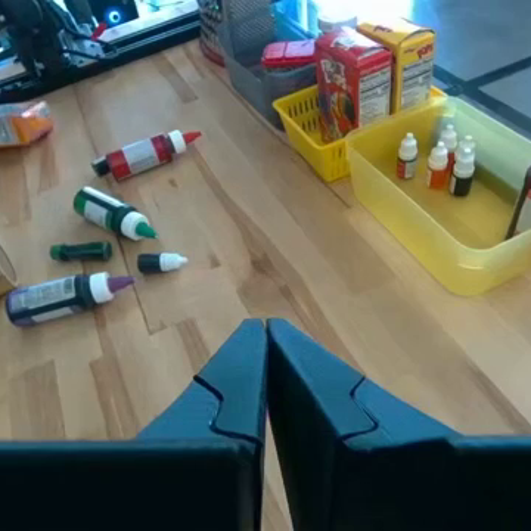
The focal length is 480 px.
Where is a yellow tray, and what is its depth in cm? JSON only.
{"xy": [460, 252], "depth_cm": 35.0}
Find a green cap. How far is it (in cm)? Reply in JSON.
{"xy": [98, 250], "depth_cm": 49.2}
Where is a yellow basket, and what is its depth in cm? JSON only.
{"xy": [297, 108], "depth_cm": 54.3}
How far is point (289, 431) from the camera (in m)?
0.085
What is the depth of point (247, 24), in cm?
67.4
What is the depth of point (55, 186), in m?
0.610
